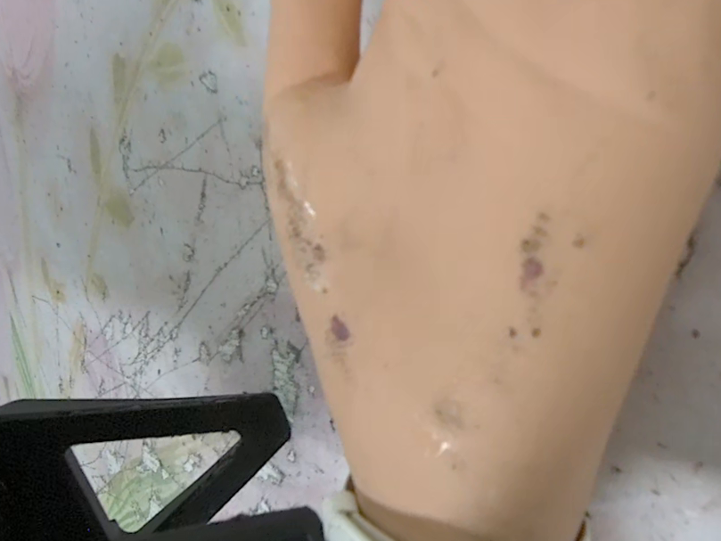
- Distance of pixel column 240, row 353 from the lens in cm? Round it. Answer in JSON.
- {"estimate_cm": 23}
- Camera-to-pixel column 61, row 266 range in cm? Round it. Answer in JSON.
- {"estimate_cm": 36}
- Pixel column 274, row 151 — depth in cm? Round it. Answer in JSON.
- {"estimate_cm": 11}
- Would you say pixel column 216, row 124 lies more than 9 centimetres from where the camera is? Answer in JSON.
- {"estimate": true}
